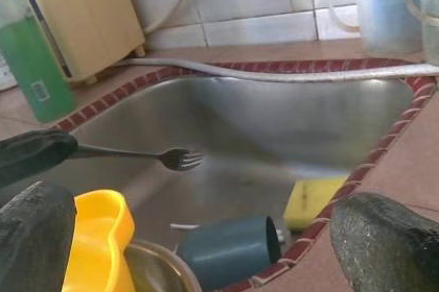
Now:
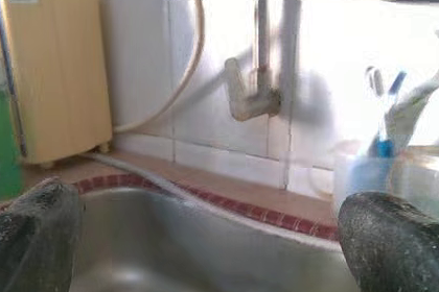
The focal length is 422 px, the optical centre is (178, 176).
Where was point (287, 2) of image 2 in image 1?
out of view
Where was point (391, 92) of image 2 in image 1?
out of view
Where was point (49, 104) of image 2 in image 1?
[76, 21]
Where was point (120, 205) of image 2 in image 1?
[165, 99]
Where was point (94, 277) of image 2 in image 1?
[158, 170]
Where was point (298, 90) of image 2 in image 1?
out of view
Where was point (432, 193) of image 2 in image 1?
out of view
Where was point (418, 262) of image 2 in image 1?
on the gripper
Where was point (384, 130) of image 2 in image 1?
out of view
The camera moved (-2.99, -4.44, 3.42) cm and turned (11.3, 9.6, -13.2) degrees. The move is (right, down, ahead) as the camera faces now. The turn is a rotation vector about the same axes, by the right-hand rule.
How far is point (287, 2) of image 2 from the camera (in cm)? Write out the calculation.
Match in image 1: out of view, so can't triangulate
Estimated depth ≈ 45.6 cm
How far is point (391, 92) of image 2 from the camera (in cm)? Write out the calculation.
Match in image 1: out of view, so can't triangulate
Estimated depth ≈ 33.4 cm
